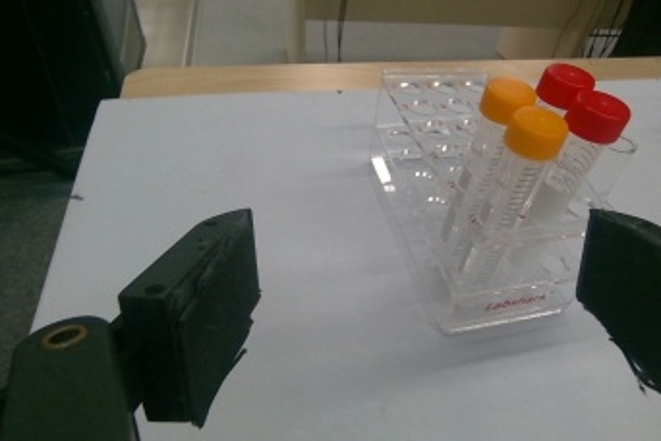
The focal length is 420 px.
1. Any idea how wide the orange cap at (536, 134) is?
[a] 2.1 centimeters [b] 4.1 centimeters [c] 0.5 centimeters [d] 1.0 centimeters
a
